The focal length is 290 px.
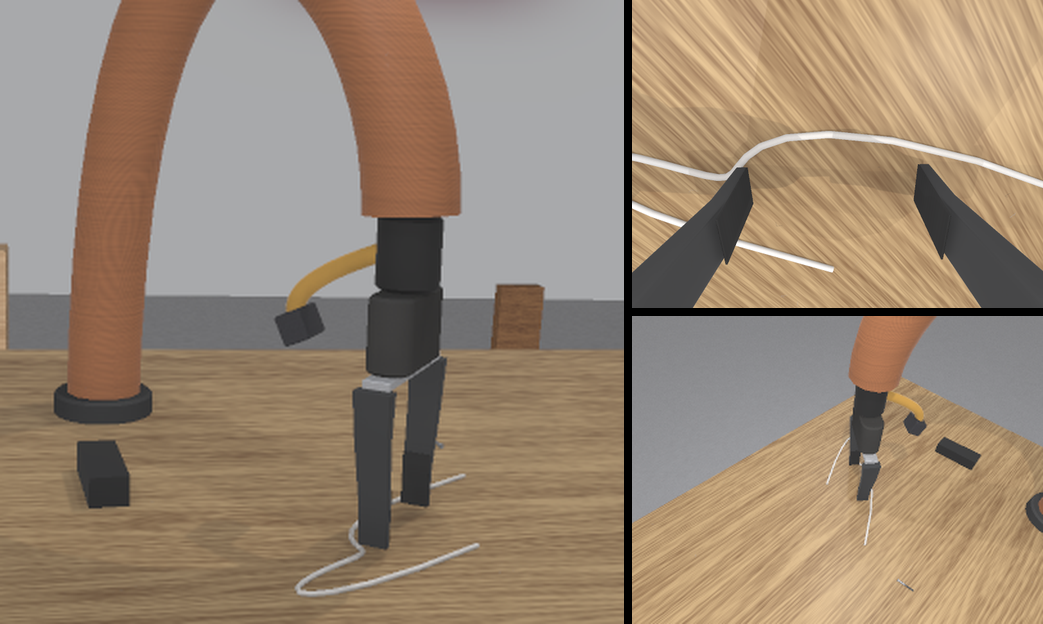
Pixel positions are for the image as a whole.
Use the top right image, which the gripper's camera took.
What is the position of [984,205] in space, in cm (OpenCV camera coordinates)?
(8.0, 2.8, 15.6)

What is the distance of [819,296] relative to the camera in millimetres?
184

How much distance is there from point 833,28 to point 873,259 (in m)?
0.129

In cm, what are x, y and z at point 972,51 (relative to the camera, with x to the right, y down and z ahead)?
(5.7, -4.3, 12.1)

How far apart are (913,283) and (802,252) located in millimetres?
74

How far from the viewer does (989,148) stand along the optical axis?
0.461ft

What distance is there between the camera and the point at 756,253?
0.167 metres

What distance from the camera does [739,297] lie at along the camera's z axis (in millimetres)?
182

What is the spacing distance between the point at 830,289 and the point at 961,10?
0.167 metres

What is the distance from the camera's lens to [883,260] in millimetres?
171

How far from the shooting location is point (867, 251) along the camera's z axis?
16.8 cm

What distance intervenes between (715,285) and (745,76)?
0.132 m

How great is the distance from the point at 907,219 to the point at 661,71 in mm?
139

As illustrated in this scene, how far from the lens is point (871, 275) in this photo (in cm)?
17.7

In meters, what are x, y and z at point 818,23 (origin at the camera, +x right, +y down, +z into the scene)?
(-0.008, -0.052, 0.114)

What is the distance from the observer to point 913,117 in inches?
5.22

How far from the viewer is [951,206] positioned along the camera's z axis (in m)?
0.107
